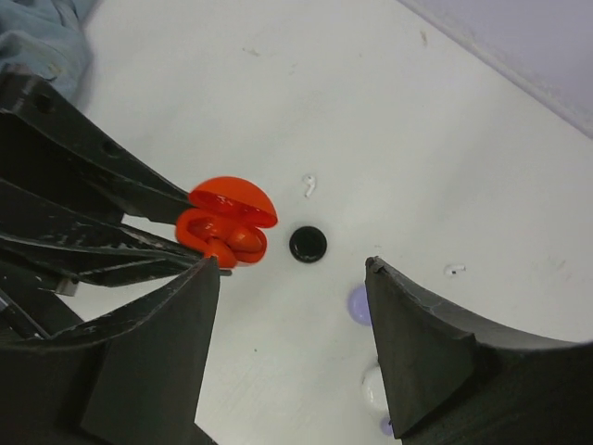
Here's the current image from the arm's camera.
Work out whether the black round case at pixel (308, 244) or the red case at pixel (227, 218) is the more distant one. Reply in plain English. Comparing the black round case at pixel (308, 244) with the red case at pixel (227, 218), the object at greater depth is the black round case.
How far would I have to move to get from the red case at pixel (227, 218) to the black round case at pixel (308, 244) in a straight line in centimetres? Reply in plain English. The segment joining the red case at pixel (227, 218) and the black round case at pixel (308, 244) has a length of 28.1 centimeters.
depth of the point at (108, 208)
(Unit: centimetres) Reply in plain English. The depth of the point at (108, 208) is 20.9 centimeters.
